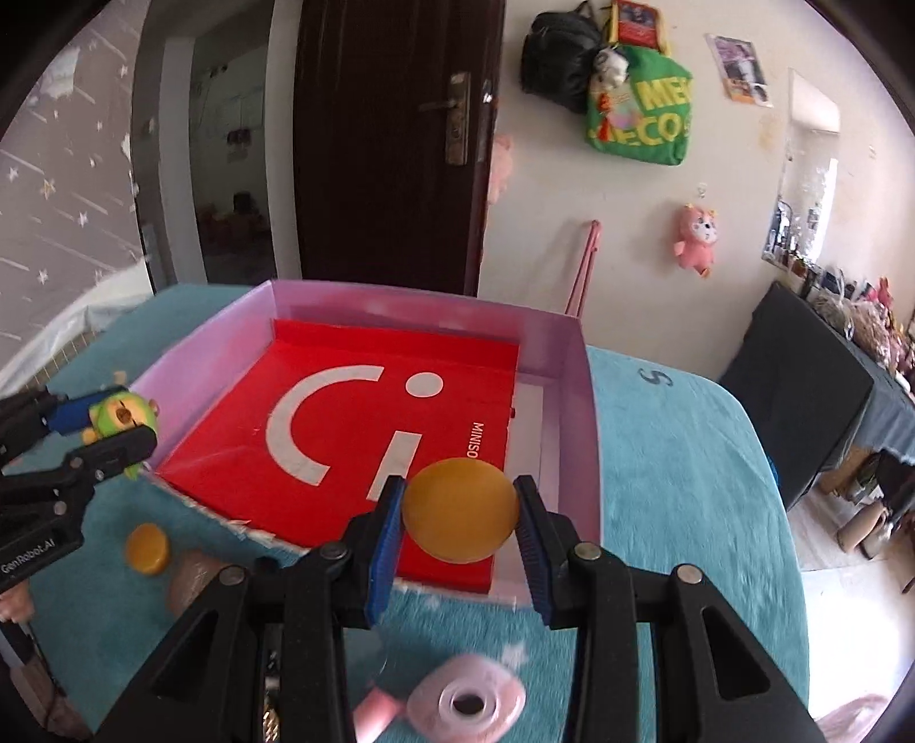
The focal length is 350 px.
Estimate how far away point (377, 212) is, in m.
0.96
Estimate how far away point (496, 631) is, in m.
0.15
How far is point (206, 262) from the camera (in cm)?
285.4
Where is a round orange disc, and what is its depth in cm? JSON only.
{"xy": [458, 509], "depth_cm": 10.4}
